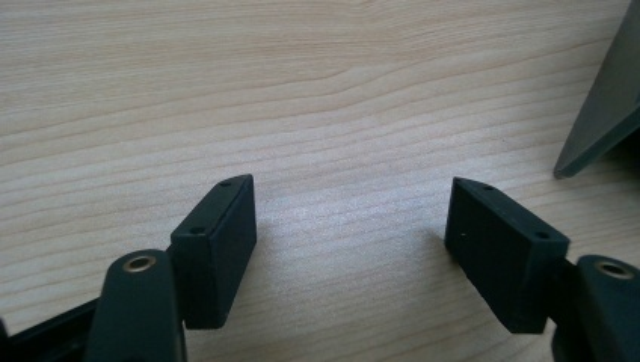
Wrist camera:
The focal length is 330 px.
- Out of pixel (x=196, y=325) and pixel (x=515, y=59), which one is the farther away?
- Pixel (x=515, y=59)
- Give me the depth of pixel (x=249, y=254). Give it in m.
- ~0.097 meters
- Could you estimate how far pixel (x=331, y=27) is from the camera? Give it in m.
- ~0.162 meters
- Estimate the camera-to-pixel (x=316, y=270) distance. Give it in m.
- ~0.104 meters
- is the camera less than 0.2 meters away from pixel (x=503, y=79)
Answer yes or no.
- Yes
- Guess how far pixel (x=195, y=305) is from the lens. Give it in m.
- ~0.068 meters
